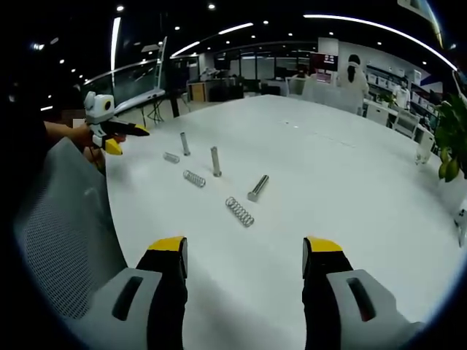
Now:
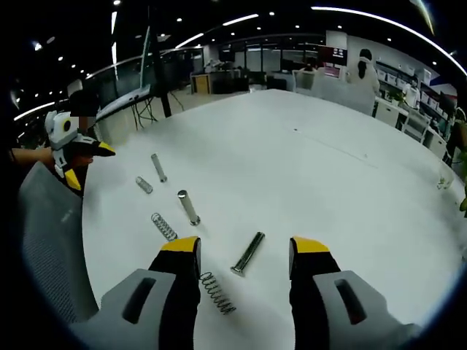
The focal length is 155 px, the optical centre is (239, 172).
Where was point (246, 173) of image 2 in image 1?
[252, 148]
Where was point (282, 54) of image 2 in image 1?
[276, 61]
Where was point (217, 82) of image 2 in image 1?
[213, 89]
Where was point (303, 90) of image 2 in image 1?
[296, 95]
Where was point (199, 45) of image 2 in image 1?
[195, 53]
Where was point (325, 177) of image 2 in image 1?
[309, 150]
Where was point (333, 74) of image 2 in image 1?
[324, 80]
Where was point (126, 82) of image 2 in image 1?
[123, 89]
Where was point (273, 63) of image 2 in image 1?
[267, 70]
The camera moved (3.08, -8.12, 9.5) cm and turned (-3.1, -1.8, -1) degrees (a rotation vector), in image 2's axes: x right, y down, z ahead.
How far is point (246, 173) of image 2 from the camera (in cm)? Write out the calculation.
Match in image 1: (252, 148)
Lens distortion: small
Without the rotation = (252, 148) rotated by (3.1, 1.8, 1) degrees = (258, 140)
Parallax in y = 140 - 173 = -33 px
Pixels from centre = 140 - 172 = -32 px
Depth = (focal length * move down - pixels from centre * move ahead) / parallax = (155 * (-8.12) - (-32) * 9.5) / (-33) = (-1258.6 - (-304)) / (-33) = -954.6 / (-33) = 28.9 cm
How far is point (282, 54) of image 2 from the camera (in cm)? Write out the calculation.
Match in image 1: (276, 61)
Lens distortion: too large to triangulate
Depth ≈ 356.9 cm
